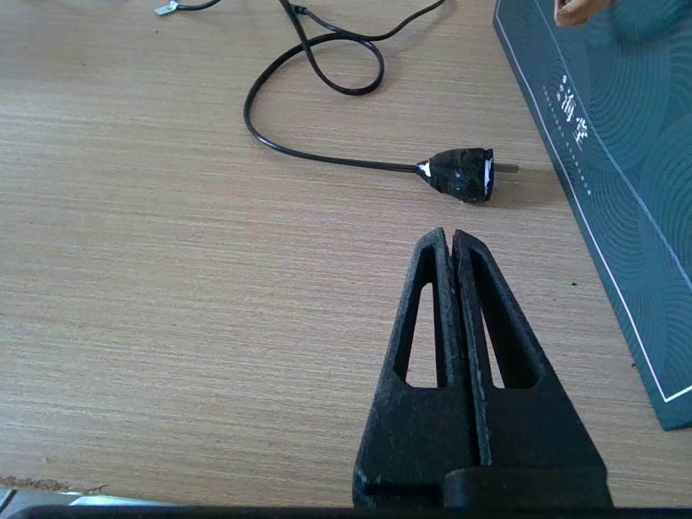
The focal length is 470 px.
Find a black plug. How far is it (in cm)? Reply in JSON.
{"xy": [458, 171], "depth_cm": 25.5}
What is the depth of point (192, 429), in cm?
20.3
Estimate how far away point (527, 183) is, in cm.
27.6
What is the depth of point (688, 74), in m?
0.161
